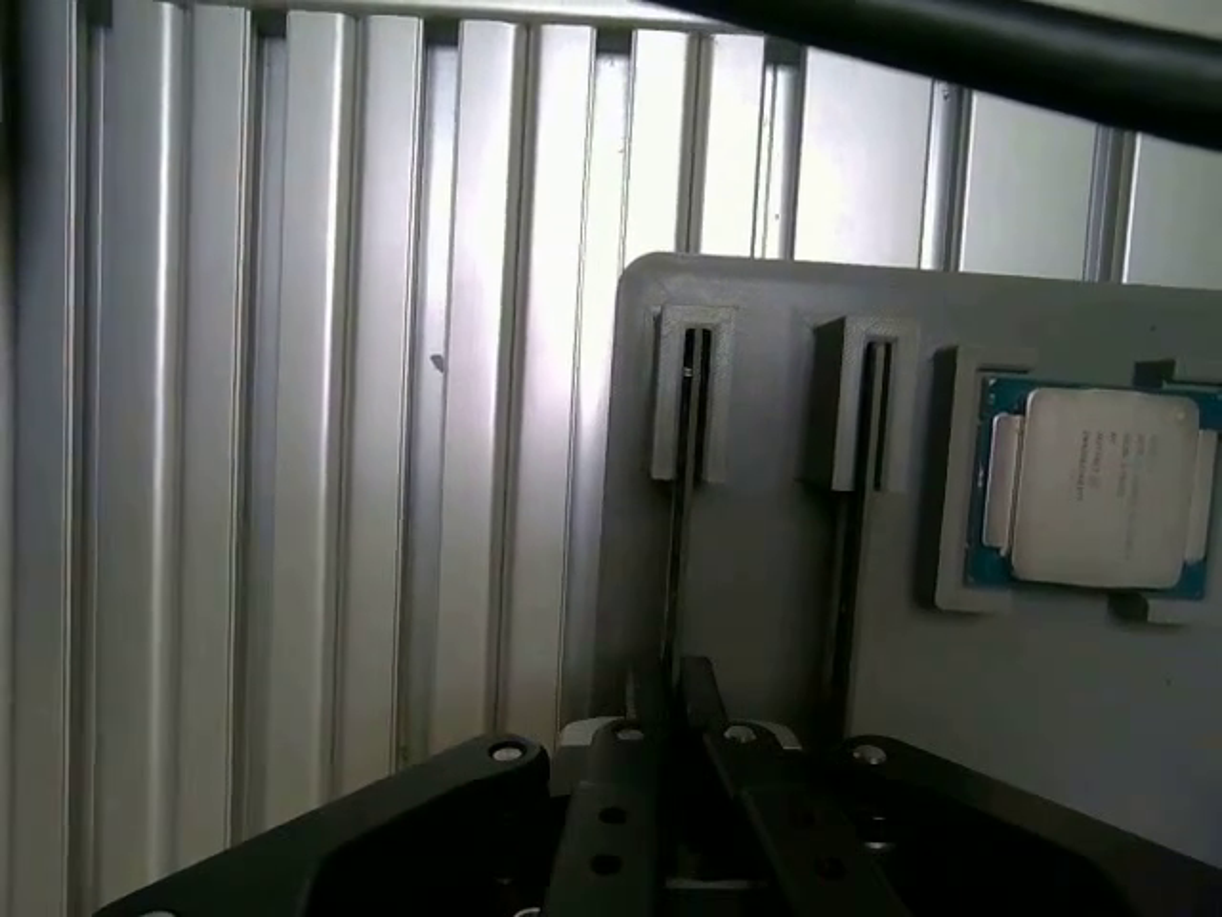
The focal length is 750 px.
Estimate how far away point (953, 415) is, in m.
0.161
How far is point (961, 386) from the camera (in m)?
0.160
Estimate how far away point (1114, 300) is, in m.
0.171
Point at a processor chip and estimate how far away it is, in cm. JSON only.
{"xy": [1104, 453], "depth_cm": 15.8}
